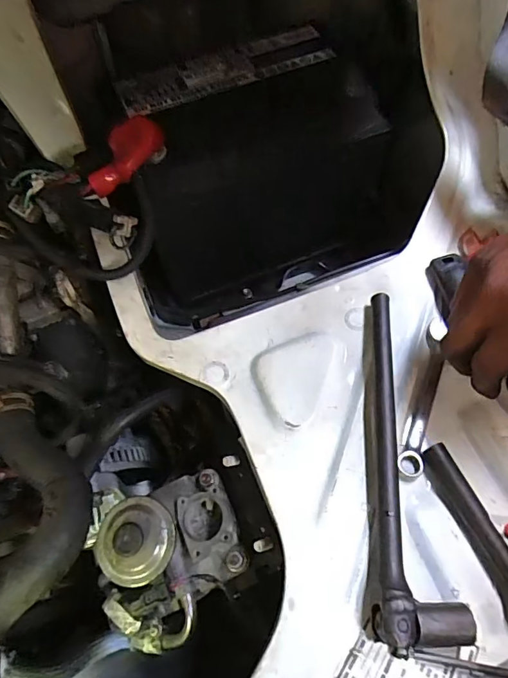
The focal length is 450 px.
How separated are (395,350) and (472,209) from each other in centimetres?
17.9

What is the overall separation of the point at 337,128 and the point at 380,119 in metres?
0.045

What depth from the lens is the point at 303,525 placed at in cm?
31.3

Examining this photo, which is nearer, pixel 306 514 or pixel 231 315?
pixel 306 514

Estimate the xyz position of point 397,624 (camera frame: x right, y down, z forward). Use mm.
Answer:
(83, 166, 264)

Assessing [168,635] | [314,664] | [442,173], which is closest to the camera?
[314,664]

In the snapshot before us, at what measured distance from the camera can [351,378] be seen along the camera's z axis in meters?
0.378

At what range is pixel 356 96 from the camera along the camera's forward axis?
17.68 inches

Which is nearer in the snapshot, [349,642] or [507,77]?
[349,642]

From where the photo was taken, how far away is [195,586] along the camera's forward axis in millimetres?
361

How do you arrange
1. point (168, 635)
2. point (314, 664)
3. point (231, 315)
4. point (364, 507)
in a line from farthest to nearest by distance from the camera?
point (231, 315) > point (168, 635) > point (364, 507) > point (314, 664)

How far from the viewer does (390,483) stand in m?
0.312

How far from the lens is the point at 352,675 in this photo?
27.7 cm

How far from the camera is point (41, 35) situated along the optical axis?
0.377m

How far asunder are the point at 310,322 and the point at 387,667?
254 millimetres

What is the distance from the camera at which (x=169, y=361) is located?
395 mm

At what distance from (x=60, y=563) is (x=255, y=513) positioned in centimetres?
15.4

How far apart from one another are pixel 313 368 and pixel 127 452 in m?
0.287

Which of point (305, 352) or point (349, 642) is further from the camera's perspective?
point (305, 352)

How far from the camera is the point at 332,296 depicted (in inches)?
16.39

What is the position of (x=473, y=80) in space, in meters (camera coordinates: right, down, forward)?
(0.215, -0.253, 0.443)

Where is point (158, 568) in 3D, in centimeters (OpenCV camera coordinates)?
(-7.3, 17.6, 34.7)

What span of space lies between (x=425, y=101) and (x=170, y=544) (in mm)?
531
